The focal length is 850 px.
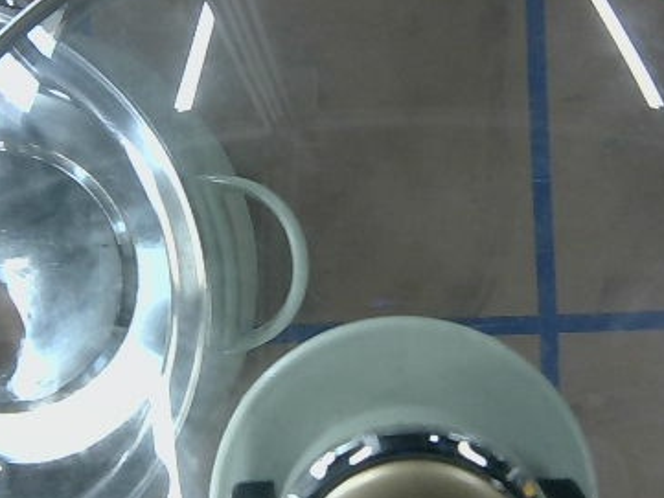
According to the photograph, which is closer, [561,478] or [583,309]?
[561,478]

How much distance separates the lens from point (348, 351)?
151 mm

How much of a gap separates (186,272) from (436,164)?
160 millimetres

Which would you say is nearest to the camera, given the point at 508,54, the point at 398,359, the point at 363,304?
the point at 398,359

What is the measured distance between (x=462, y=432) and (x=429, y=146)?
11.02 inches

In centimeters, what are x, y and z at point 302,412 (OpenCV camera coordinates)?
(-0.5, 2.8, 15.0)

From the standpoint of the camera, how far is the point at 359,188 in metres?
0.407

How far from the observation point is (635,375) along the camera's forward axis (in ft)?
1.484

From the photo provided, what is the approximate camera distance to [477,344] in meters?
0.152

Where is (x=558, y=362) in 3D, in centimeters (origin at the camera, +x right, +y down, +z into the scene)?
(12.1, 6.1, 45.4)

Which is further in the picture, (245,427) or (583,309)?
(583,309)

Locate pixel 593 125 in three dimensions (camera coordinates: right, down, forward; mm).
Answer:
(121, -57, 391)

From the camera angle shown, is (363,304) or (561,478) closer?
(561,478)

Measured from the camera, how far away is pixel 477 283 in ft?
1.481

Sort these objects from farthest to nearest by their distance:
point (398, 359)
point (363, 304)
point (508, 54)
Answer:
point (363, 304), point (508, 54), point (398, 359)

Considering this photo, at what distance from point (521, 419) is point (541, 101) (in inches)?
10.67

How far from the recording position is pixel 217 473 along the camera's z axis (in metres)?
0.154

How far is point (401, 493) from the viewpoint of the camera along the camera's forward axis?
5.11 inches

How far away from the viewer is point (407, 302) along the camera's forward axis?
0.444m

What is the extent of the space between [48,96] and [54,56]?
0.013m

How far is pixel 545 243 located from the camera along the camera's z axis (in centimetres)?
44.6

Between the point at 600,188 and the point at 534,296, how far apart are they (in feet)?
0.220

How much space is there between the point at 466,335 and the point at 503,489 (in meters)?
0.030
